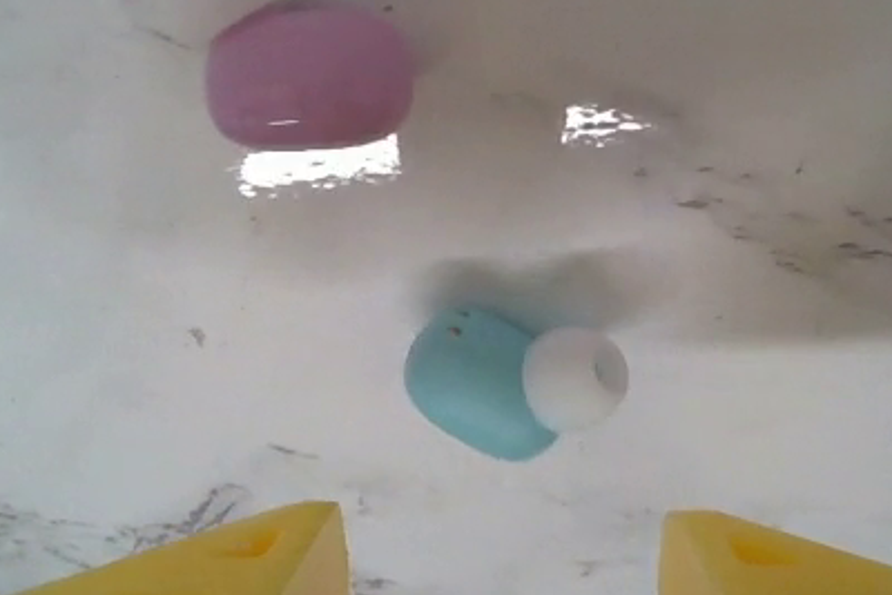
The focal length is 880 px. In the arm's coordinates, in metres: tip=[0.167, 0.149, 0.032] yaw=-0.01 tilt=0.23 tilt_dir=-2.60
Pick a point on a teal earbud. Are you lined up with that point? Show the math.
Teal earbud: at (480, 386)
Where the gripper would land: (531, 426)
Offset right in the picture ≈ -0.007 m
Offset up in the picture ≈ 0.005 m
Picture right, in the arm's axes = (cos(yaw), sin(yaw)) = (cos(-0.01), sin(-0.01)) = (1.000, -0.010)
Picture up, in the arm's axes = (-sin(yaw), cos(yaw)) = (0.010, 1.000)
Move = offset right × picture right + offset up × picture up = -0.007 × (1.000, -0.010) + 0.005 × (0.010, 1.000) = (-0.007, 0.005) m
New position = tip + move = (0.167, 0.149) + (-0.007, 0.005) = (0.160, 0.154) m
Length of the move = √((-0.007)² + 0.005²) = 0.009 m
Lined up (within 0.02 m)? 0.009 < 0.02, so yes
